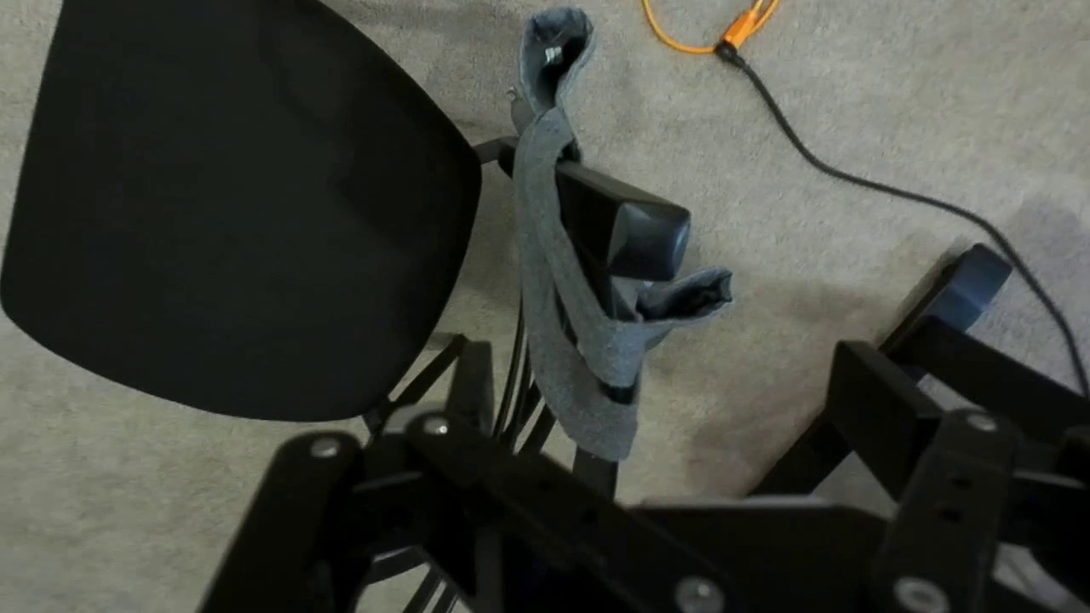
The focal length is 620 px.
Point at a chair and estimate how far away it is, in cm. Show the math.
Pixel: (239, 214)
Edges: (20, 180), (470, 229)
Apparent size = sqrt((470 - 20)^2 + (229 - 180)^2) = 453 px
True size: about 43.9 cm
Distance from the camera = focal length * true size / apparent size = 620 * 43.9 / 453 = 60.1 cm
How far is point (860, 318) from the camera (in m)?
1.114
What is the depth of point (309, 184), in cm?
60.6
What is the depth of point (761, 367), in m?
1.148
